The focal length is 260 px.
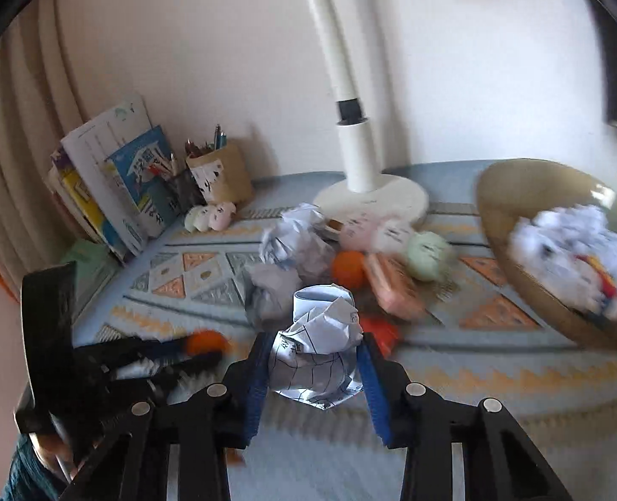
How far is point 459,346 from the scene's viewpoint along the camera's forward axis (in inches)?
6.71

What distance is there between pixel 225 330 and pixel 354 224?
17.0cm

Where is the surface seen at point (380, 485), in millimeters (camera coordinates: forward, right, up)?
(111, 46, -148)

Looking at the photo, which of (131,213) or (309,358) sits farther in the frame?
(131,213)

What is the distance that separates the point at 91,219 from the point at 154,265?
0.177 m

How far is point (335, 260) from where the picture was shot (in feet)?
0.802

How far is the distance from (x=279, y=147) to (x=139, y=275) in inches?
13.37

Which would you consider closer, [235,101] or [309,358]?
[309,358]

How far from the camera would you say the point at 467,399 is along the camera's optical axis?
5.39 inches

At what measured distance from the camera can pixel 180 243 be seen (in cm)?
43.6

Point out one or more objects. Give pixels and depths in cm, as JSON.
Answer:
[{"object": "orange", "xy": [205, 341], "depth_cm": 18.7}, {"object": "pen cup", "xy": [220, 171], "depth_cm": 40.9}, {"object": "crumpled paper ball", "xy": [318, 349], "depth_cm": 11.0}, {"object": "brown bowl", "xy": [517, 193], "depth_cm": 23.6}, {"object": "pink box", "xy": [394, 291], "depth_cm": 18.5}]

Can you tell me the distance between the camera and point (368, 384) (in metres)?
0.087

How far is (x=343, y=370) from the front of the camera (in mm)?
116

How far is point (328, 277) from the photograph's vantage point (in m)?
0.244

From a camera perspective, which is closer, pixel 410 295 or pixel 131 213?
pixel 410 295

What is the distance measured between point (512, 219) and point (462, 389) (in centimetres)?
20.5

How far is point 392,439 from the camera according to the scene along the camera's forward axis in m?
0.057

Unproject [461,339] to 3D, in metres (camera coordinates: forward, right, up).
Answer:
(0.175, 0.123, -0.069)
